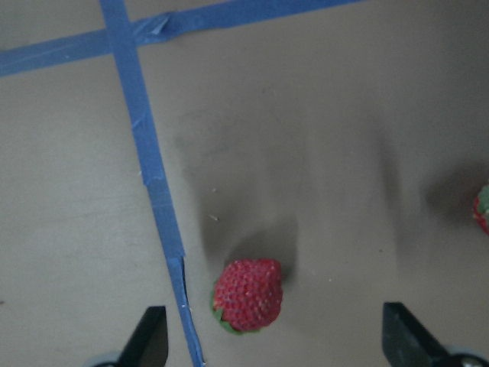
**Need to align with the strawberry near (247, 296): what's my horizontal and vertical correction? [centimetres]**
1.2 cm to the left, then 1.1 cm up

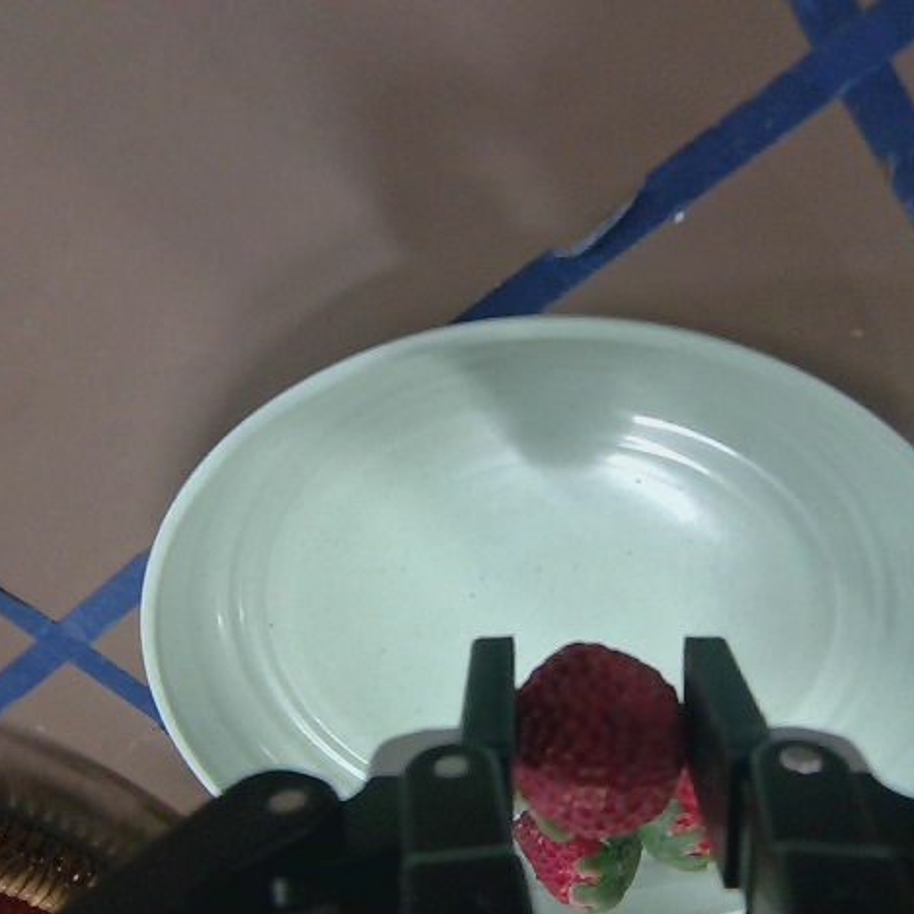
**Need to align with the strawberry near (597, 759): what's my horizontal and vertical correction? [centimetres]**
0.2 cm to the left, then 0.2 cm down

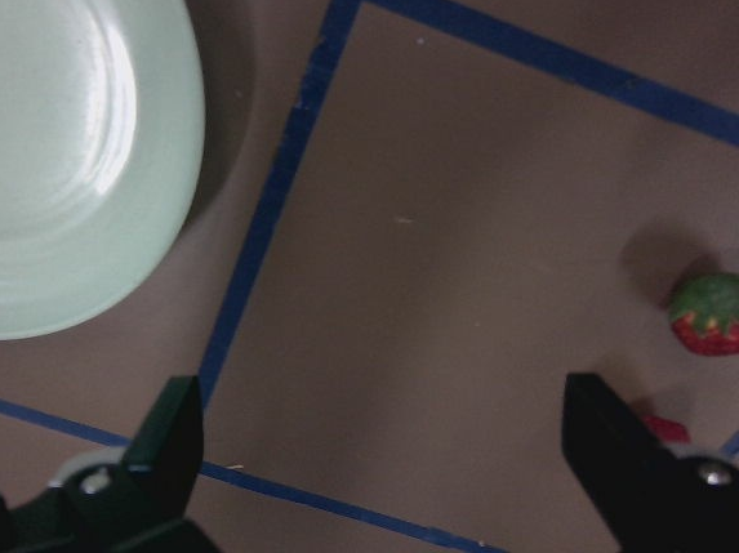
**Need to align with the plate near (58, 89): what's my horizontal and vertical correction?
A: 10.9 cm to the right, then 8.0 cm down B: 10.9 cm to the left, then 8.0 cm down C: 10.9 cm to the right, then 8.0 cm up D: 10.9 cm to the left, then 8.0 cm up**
D

